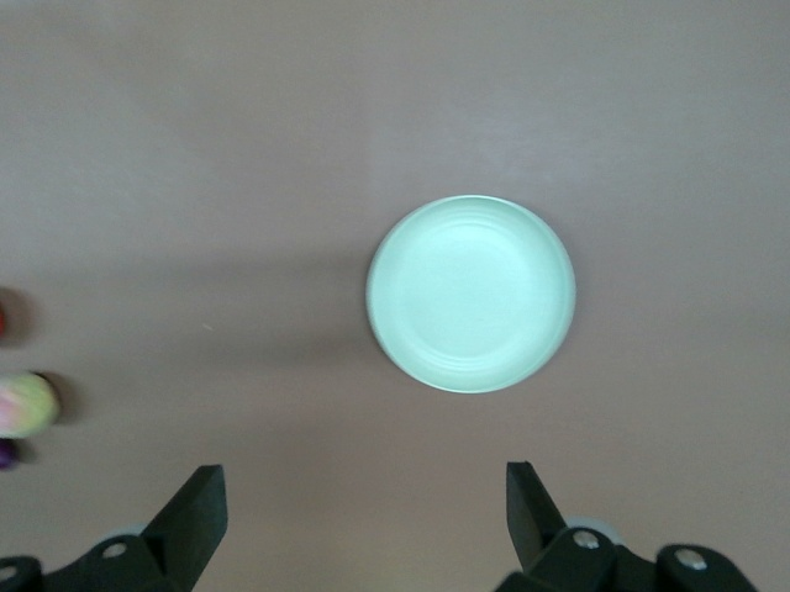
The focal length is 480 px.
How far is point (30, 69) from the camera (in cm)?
53.1
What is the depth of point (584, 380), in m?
0.56
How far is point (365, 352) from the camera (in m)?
0.57
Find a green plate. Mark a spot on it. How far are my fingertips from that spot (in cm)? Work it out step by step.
Where the fingertips would meet: pixel (366, 471), depth ~ 16.4 cm
Green plate: pixel (473, 286), depth ~ 54.4 cm
Forward = object depth - fingertip depth = 54.4 - 16.4 = 38.0 cm
Right of the fingertips ~ 9.6 cm
Down from the fingertips ~ -7.3 cm
Straight-line distance = sqrt(forward**2 + right**2 + down**2) = sqrt(38.0**2 + 9.6**2 + (-7.3)**2) = 39.9 cm
